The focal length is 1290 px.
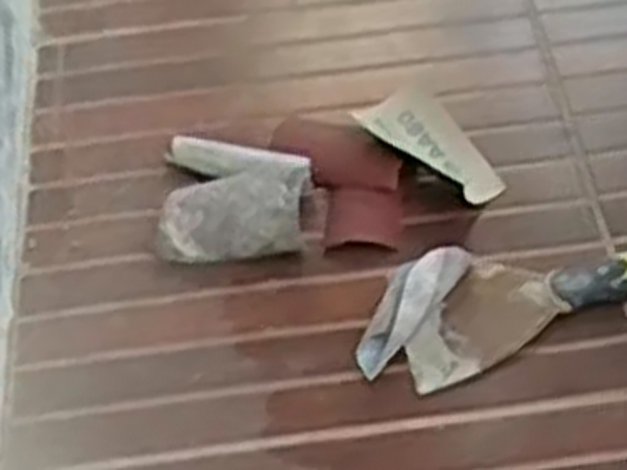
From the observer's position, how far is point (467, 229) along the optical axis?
86.1 cm

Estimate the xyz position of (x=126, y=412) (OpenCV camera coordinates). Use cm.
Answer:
(-11.0, 10.5, 76.5)

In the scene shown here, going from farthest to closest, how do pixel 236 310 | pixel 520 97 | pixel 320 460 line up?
pixel 520 97 > pixel 236 310 > pixel 320 460

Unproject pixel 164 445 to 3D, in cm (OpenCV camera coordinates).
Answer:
(-8.7, 12.4, 75.7)

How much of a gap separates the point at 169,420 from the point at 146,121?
0.259 metres

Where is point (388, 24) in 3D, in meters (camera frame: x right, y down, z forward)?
(0.058, -0.161, 0.997)

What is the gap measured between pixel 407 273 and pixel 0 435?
257 millimetres

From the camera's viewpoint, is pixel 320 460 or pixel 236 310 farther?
pixel 236 310

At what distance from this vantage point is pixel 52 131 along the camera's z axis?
0.952m

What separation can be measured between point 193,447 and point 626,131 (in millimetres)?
375

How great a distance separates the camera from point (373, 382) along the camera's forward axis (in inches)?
30.21

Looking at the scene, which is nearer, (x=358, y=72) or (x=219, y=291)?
(x=219, y=291)

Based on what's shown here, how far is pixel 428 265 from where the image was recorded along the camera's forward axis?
0.787 meters

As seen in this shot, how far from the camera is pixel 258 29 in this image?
103.6cm

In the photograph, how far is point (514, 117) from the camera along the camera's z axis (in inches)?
35.93

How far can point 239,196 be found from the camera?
2.703 ft

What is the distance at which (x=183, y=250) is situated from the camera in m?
0.840

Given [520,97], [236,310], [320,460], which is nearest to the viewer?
[320,460]

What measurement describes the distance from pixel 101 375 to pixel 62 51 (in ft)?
1.056

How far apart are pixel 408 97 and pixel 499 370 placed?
0.751ft

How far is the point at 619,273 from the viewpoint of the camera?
30.75 inches
